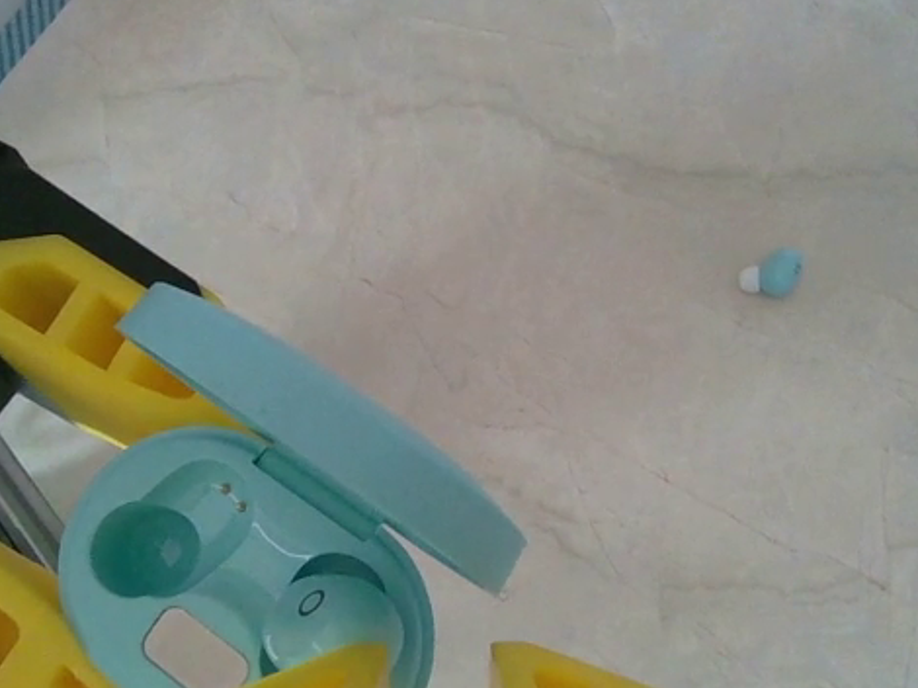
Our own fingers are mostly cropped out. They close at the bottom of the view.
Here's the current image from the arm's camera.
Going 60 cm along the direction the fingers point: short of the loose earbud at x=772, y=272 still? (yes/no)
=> No.
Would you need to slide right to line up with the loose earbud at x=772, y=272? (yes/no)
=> Yes.
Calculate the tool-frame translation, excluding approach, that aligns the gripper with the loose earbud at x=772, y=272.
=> Right: 15.4 cm, then down: 3.1 cm.
